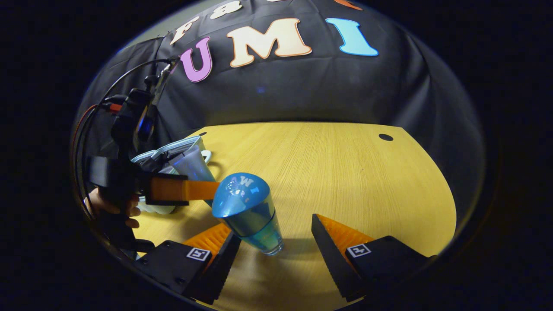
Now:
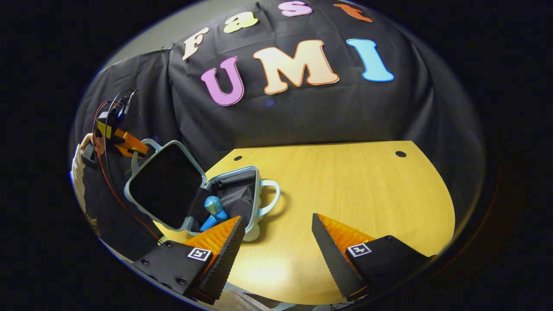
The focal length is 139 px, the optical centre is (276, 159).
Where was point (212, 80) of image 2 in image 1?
[188, 59]
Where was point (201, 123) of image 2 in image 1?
[177, 101]
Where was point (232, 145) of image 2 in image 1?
[202, 122]
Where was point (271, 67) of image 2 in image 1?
[240, 42]
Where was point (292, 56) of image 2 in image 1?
[263, 32]
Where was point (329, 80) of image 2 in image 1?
[300, 51]
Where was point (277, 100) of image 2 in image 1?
[243, 73]
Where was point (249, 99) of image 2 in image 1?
[217, 73]
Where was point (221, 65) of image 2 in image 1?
[196, 45]
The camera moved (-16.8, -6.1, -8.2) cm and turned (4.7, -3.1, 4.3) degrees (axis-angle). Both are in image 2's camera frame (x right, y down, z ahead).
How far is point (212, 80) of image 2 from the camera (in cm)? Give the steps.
Same point in image 1: (188, 59)
Lens distortion: too large to triangulate
Depth by eye ~ 69.1 cm
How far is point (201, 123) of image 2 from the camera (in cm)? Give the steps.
Same point in image 1: (177, 101)
Lens distortion: too large to triangulate
Depth by eye ~ 90.9 cm
